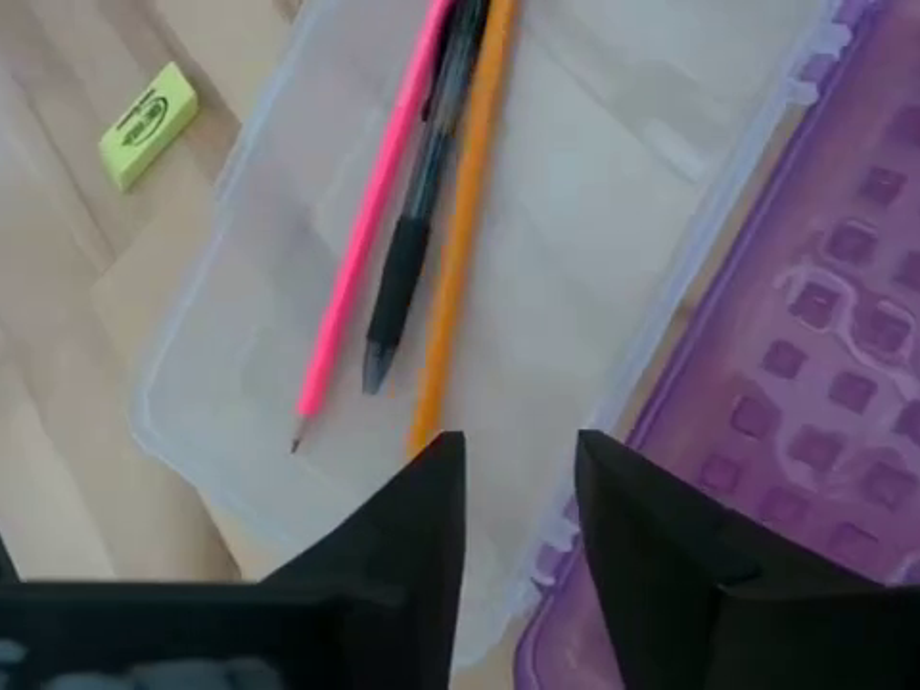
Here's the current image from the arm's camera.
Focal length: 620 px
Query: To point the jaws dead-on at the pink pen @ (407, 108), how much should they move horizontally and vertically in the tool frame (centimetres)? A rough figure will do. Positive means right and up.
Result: -3, 6
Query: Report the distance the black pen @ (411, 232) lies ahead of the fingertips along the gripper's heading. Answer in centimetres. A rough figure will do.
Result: 9
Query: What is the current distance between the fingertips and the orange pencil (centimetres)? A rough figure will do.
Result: 14
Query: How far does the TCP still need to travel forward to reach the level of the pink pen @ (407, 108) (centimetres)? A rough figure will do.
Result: 12
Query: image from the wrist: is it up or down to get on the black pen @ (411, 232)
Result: up
